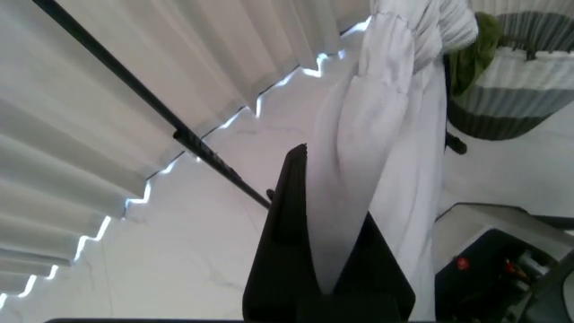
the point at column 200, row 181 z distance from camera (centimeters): 157
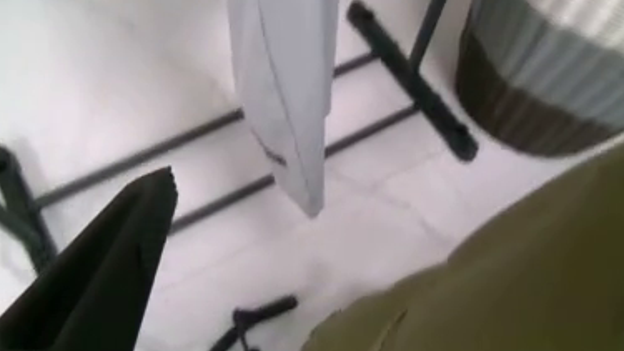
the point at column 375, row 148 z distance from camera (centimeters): 102
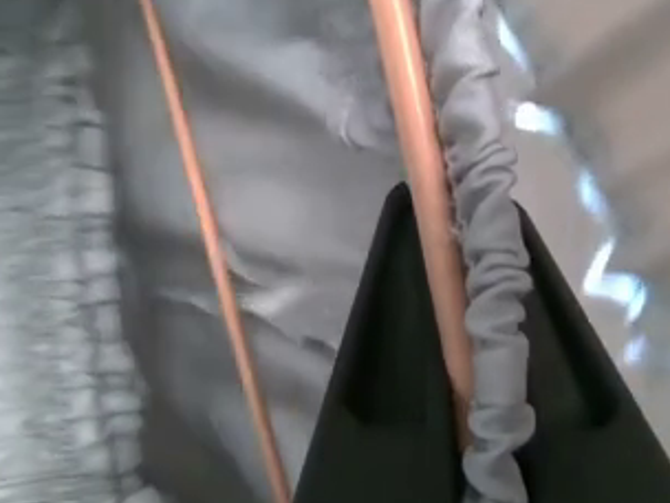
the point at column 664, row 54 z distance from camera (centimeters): 133
